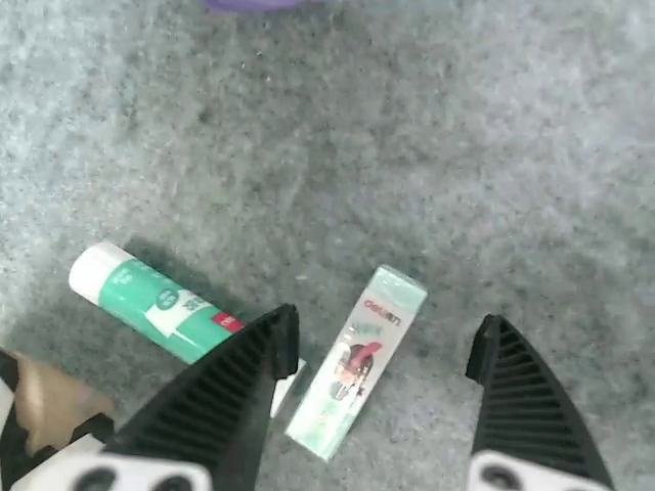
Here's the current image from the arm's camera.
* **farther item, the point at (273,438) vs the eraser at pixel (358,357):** The point at (273,438)
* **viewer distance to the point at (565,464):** 3.0 inches
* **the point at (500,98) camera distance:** 5.5 inches
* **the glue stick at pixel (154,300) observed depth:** 5.8 inches
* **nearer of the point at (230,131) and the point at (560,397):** The point at (560,397)
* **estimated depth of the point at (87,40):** 6.6 inches
